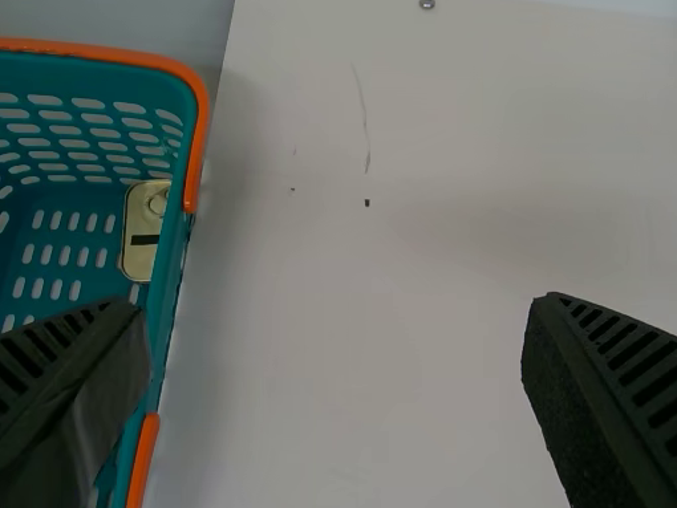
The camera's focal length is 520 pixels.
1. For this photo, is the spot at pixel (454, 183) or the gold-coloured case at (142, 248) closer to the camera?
The spot at pixel (454, 183)
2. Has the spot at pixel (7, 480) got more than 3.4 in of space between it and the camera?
No
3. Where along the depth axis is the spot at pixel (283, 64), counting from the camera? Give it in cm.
44.4 cm
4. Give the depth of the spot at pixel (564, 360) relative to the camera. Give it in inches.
3.5 in
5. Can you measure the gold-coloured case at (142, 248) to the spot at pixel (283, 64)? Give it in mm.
207 mm
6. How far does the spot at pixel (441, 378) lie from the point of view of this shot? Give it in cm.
35.8 cm
